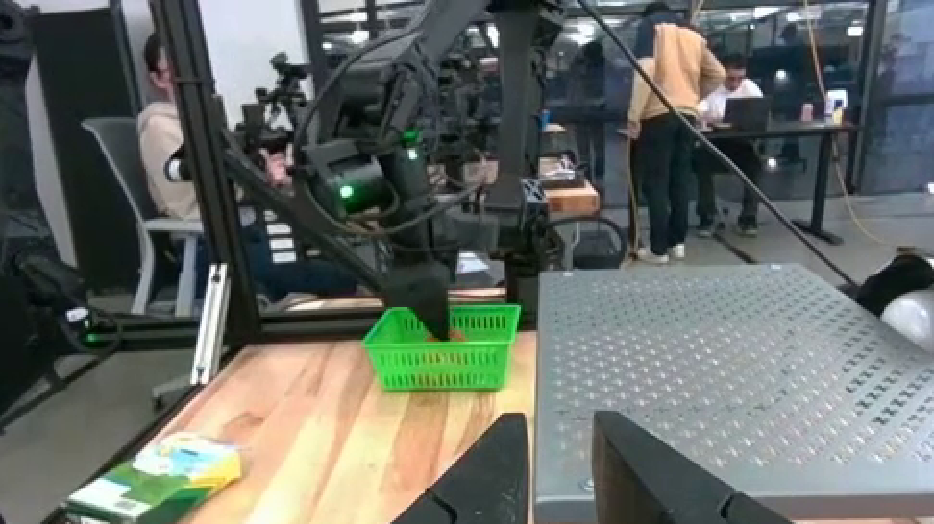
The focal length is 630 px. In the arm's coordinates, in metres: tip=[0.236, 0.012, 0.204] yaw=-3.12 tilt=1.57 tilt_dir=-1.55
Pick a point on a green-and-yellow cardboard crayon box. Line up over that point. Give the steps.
Green-and-yellow cardboard crayon box: pixel (137, 500)
Going straight down, the gripper lands: below the picture
Offset right in the picture ≈ -0.290 m
Offset up in the picture ≈ 0.274 m
Picture right, in the arm's axes = (cos(yaw), sin(yaw)) = (cos(-3.12), sin(-3.12)) = (-1.000, -0.022)
Picture up, in the arm's axes = (-sin(yaw), cos(yaw)) = (0.022, -1.000)
Move = offset right * picture right + offset up * picture up = -0.290 * (-1.000, -0.022) + 0.274 * (0.022, -1.000) = (0.296, -0.268) m
Goal = tip + move = (0.236, 0.012) + (0.296, -0.268) = (0.532, -0.256) m
Distance to move = sqrt(0.296^2 + (-0.268)^2) = 0.399 m
Lined up before moving (within 0.02 m)? 0.399 >= 0.02, so no
